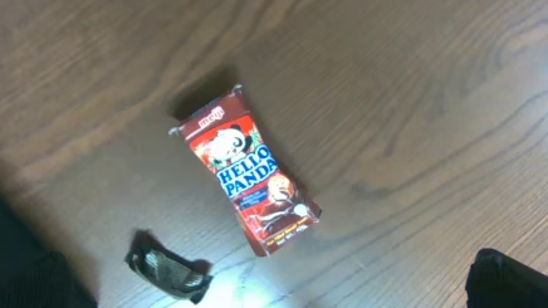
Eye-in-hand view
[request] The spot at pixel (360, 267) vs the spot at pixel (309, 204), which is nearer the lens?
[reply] The spot at pixel (309, 204)
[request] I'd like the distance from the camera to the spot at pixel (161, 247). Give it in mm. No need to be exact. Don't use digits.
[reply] Three hundred ninety-nine millimetres
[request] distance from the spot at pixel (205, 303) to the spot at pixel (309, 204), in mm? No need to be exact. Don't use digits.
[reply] One hundred forty-seven millimetres
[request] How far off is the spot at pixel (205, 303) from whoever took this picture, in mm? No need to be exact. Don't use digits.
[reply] Four hundred eight millimetres
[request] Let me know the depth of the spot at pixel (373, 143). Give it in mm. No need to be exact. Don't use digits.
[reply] Four hundred thirty millimetres
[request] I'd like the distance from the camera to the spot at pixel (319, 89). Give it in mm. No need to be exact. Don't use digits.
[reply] Four hundred eighteen millimetres
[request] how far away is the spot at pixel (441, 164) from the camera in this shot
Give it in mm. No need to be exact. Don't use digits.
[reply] Four hundred forty-four millimetres
